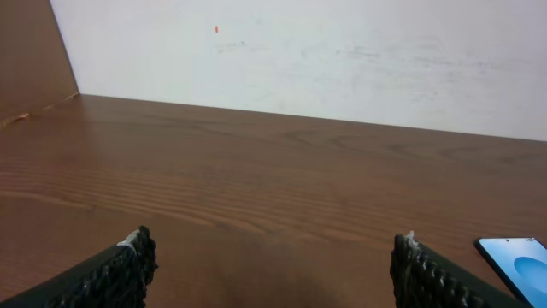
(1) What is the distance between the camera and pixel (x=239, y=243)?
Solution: Somewhere near 30.8 cm.
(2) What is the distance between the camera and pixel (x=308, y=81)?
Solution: Somewhere near 58.3 cm.
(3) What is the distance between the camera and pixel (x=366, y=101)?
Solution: Somewhere near 58.8 cm.
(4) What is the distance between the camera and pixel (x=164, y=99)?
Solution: Somewhere near 64.5 cm.
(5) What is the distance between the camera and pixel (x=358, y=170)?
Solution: Somewhere near 44.6 cm.
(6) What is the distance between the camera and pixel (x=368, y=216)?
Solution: Somewhere near 35.5 cm.
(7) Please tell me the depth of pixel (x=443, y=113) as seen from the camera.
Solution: Approximately 58.0 cm.
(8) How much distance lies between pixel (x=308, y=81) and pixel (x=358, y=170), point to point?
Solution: Roughly 23.4 cm.
